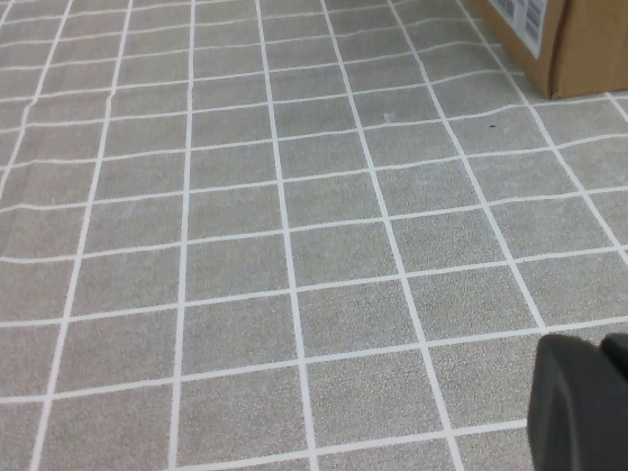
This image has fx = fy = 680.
<question>Give the pixel coordinates of a white label.</question>
<answer>[512, 3]</answer>
<question>Quick one: depth of the point at [85, 108]?</question>
<answer>approx. 0.423 metres</answer>
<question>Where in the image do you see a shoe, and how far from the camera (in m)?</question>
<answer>I don't see any shoe in this image.</answer>
